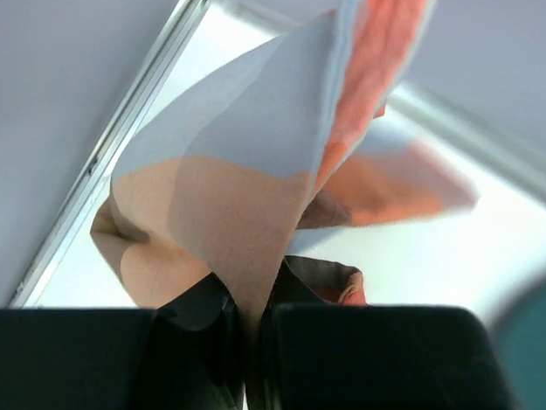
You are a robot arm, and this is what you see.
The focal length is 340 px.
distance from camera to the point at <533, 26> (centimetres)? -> It's 24.0cm away.
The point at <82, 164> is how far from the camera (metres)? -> That's 0.325m.
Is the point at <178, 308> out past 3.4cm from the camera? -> yep
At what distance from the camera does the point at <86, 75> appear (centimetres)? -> I'd estimate 27.4cm.
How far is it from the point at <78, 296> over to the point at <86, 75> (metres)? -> roughly 0.200m
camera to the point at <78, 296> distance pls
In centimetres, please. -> Its depth is about 32.0cm.
